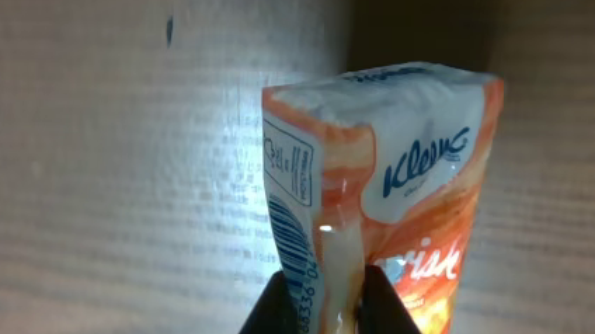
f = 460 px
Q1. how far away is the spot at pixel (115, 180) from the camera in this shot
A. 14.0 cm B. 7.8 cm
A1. A

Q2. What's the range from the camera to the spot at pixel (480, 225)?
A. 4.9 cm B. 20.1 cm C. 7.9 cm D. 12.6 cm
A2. D

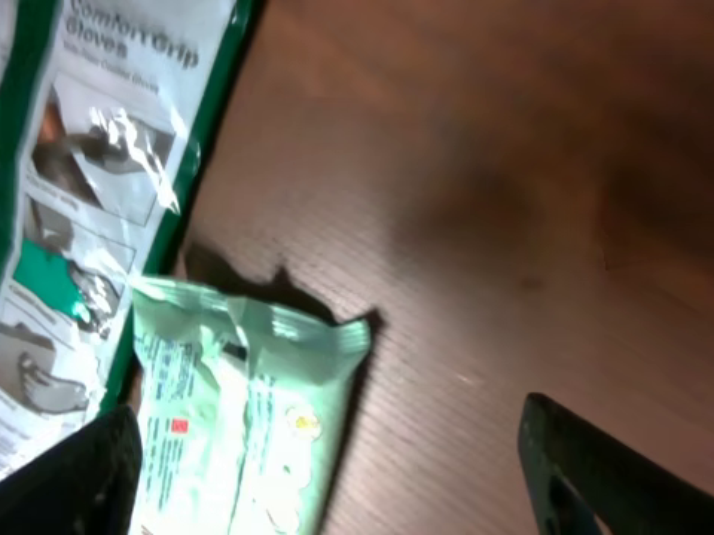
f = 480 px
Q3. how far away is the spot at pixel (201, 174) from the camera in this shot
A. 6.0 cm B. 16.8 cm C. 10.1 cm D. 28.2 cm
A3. B

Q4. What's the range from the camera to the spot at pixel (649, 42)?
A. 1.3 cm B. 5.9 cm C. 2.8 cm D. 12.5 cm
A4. D

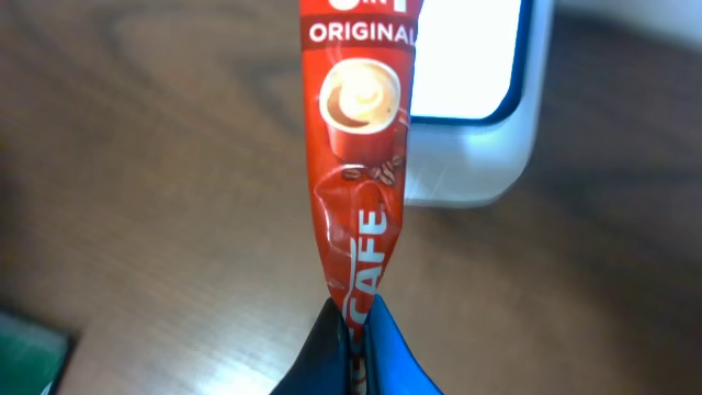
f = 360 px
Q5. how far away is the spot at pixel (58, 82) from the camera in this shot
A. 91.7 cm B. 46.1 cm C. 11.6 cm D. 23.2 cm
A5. D

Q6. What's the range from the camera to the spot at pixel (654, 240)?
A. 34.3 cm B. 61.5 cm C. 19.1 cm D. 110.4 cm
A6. C

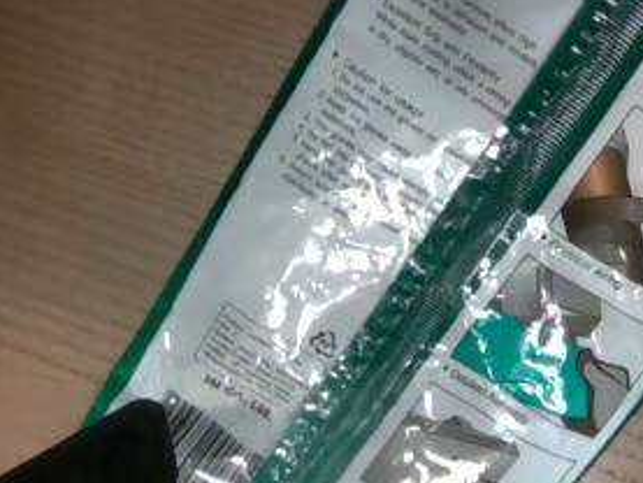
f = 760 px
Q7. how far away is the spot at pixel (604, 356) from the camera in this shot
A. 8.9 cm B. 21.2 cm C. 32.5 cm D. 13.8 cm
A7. B

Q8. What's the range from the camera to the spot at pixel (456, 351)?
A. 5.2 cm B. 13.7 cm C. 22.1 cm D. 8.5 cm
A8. C

